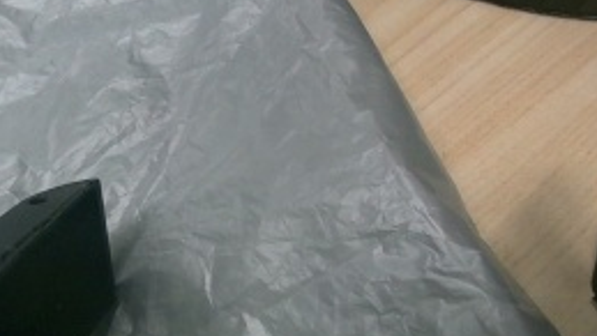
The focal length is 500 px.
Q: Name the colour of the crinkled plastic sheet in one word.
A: Grey
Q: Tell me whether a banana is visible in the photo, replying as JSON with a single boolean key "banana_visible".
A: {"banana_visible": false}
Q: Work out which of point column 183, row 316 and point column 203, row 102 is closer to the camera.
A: Should be point column 183, row 316.
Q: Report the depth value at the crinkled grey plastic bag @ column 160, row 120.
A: The crinkled grey plastic bag @ column 160, row 120 sits about 4.7 inches away.
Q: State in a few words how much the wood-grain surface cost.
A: Can't tell from the photo.
